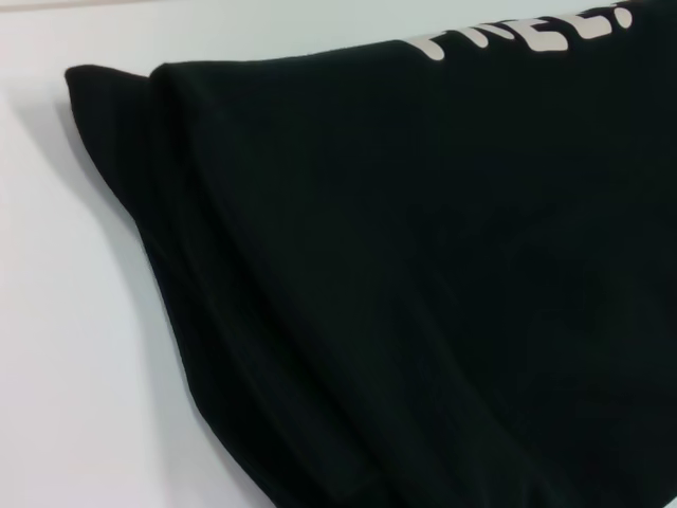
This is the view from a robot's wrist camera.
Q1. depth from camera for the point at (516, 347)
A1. 250 millimeters.

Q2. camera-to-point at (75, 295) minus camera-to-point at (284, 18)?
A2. -110 millimeters.

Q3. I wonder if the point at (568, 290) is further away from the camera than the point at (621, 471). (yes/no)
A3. Yes.

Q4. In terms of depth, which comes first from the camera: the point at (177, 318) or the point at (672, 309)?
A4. The point at (177, 318).

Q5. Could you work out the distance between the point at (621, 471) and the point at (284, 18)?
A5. 256 millimeters.

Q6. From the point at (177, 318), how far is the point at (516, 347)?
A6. 128 millimeters.

